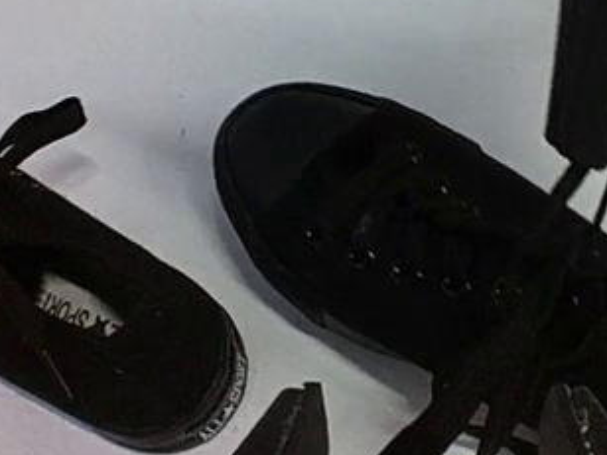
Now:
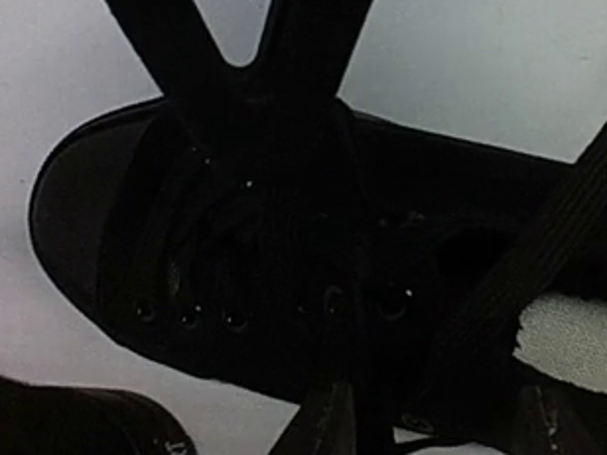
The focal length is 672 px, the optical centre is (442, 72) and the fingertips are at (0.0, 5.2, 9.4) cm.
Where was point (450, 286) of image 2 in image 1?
[605, 303]
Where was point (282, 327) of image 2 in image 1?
[441, 292]
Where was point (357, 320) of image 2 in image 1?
[525, 305]
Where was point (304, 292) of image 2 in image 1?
[477, 275]
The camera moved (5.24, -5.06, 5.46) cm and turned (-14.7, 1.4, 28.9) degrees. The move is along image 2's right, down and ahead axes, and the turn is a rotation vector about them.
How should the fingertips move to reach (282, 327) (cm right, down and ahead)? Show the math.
Same point in image 1: (441, 292)
Lens distortion: large, but it has little effect on this depth
Without the rotation = (441, 292) rotated by (14.7, -1.4, -28.9) degrees = (486, 98)
Shift in y = 98 - 327 = -229 px
Pixels from centre = 98 - 72 = 26 px
Depth = (focal length * move down - pixels from centre * move ahead) / shift = (672 * (-5.06) - 26 * 5.46) / (-229) = (-3400.32 - 141.96) / (-229) = -3542.28 / (-229) = 15.5 cm
Right of the camera ~ -3.9 cm
Down from the camera ~ 6.3 cm
From the fingertips = (right, down, depth) - fingertips = (-3.9, 6.3, 15.5) - (0.0, 5.2, 9.4) = (-3.9, 1.1, 6.1) cm
Between the fingers? no
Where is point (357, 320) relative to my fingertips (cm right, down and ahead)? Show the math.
Same point in image 1: (525, 305)
Lens distortion: large, but it has little effect on this depth
Without the rotation = (525, 305) rotated by (14.7, -1.4, -28.9) degrees = (562, 70)
Shift in y = 70 - 320 = -250 px
Pixels from centre = 70 - 72 = -2 px
Depth = (focal length * move down - pixels from centre * move ahead) / shift = (672 * (-5.06) - (-2) * 5.46) / (-250) = (-3400.32 - (-10.92)) / (-250) = -3389.4 / (-250) = 13.6 cm
Right of the camera ~ -1.8 cm
Down from the camera ~ 5.3 cm
From the fingertips = (right, down, depth) - fingertips = (-1.8, 5.3, 13.6) - (0.0, 5.2, 9.4) = (-1.8, 0.1, 4.2) cm
Between the fingers? no
